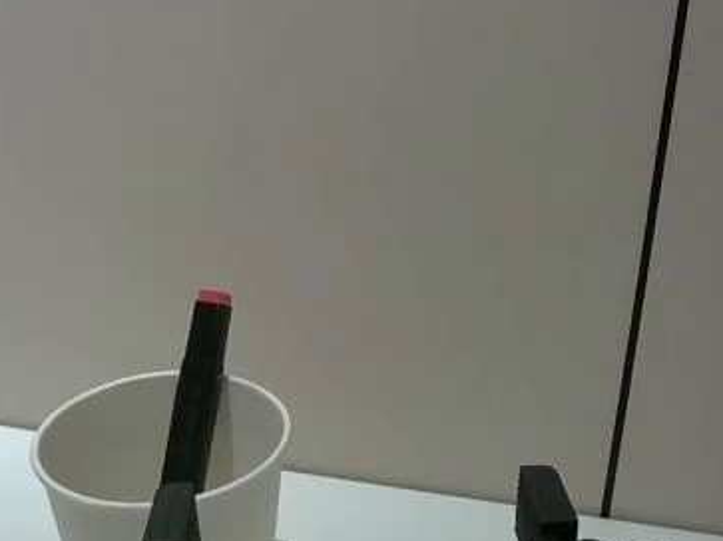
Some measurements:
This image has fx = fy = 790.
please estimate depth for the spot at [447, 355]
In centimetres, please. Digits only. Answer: 41.3
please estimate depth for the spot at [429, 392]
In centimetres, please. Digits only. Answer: 42.4
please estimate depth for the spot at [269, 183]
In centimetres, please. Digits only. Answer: 39.5
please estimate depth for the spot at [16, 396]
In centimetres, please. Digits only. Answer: 48.6
